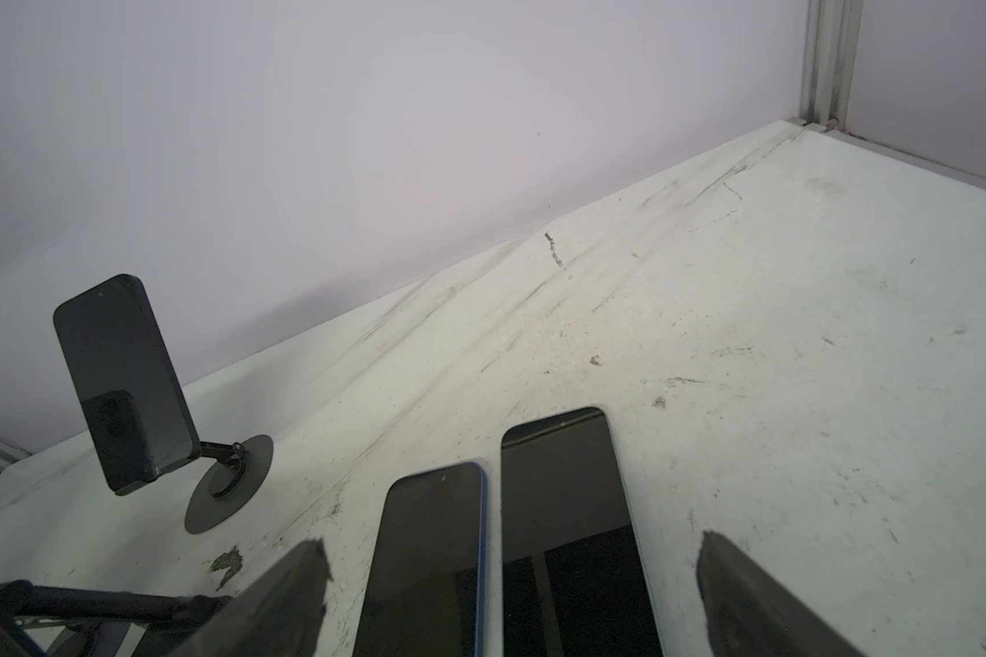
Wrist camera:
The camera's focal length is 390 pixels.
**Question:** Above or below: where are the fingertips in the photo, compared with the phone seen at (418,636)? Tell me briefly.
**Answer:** The fingertips appear above the phone seen at (418,636) in the photo.

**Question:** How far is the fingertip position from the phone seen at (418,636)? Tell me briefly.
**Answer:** approx 0.143 m

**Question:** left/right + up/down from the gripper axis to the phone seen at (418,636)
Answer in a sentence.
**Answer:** Move 0.043 m to the left and 0.128 m down.

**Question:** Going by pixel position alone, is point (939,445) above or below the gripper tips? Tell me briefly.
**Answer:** In the image, point (939,445) is above the gripper tips.

